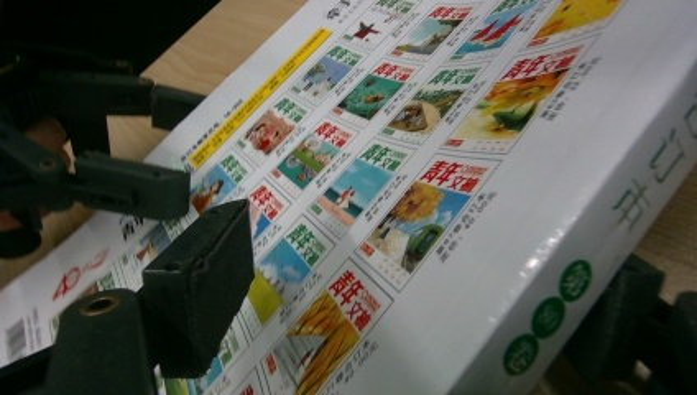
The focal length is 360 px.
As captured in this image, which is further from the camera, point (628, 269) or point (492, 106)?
point (492, 106)

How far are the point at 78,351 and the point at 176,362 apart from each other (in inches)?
0.71

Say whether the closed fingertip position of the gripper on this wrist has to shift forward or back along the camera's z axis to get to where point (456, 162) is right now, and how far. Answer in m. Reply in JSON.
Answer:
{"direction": "back", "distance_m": 0.020}

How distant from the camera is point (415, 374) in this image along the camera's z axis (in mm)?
68

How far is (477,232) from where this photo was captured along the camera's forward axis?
7.8 centimetres

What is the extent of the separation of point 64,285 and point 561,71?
0.686 feet

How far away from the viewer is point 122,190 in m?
0.14

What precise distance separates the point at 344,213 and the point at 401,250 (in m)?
0.02

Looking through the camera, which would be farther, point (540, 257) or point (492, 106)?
point (492, 106)

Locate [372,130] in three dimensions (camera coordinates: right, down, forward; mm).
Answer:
(8, -22, 120)

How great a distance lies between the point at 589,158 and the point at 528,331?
0.122 feet

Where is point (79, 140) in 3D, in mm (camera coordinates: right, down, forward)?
(-142, -30, 188)

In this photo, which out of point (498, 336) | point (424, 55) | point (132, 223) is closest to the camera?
point (498, 336)

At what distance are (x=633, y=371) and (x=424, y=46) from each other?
0.12 metres

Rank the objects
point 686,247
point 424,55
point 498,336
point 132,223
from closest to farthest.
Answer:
point 498,336 < point 686,247 < point 424,55 < point 132,223

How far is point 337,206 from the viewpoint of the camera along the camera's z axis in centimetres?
10.6

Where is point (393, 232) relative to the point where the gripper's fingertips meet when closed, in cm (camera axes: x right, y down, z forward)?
(0.3, 0.2, -2.2)

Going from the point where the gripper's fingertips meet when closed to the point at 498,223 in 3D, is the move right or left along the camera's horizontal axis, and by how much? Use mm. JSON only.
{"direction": "right", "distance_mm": 24}

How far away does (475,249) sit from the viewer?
3.00 inches

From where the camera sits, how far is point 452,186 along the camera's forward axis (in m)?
0.09

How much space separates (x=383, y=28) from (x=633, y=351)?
148 millimetres

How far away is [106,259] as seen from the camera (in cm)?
16.1

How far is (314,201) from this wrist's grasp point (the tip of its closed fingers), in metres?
0.02

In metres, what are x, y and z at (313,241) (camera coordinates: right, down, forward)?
(-0.010, 0.013, 0.104)

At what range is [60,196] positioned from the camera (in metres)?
0.13

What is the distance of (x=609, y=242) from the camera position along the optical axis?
69 millimetres

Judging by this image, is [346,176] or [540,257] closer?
[540,257]
